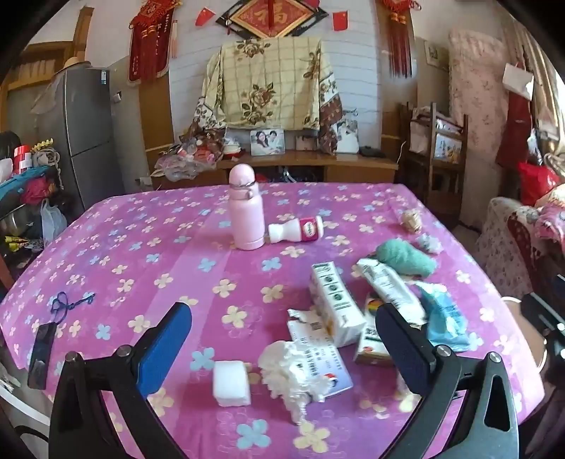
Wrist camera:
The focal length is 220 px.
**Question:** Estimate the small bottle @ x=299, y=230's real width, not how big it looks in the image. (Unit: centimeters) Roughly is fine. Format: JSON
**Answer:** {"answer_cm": 4}

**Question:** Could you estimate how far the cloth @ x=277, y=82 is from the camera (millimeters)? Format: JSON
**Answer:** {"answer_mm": 1227}

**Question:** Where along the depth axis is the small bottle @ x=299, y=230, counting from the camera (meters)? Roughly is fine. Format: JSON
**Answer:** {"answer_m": 0.39}

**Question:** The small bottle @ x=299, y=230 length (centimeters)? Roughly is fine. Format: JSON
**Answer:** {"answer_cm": 10}

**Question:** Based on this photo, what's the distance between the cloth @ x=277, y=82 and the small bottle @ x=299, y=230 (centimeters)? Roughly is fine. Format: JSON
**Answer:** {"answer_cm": 139}

